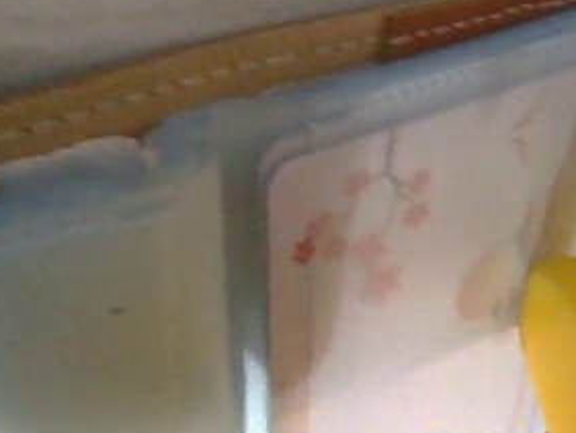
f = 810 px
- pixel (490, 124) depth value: 97 millimetres
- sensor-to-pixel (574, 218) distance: 123 millimetres
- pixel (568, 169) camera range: 114 millimetres
